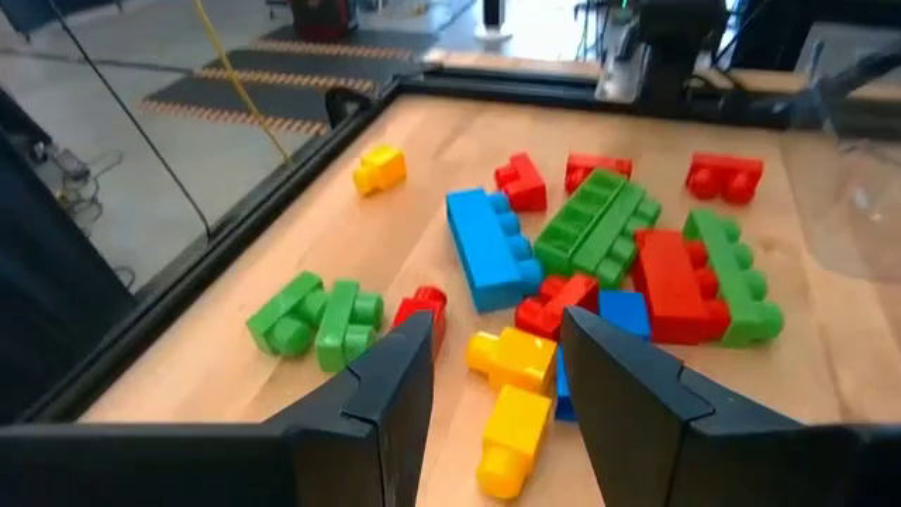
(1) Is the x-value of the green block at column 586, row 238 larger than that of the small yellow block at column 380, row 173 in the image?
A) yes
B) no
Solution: A
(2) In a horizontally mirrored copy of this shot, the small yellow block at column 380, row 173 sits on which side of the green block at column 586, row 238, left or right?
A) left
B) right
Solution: B
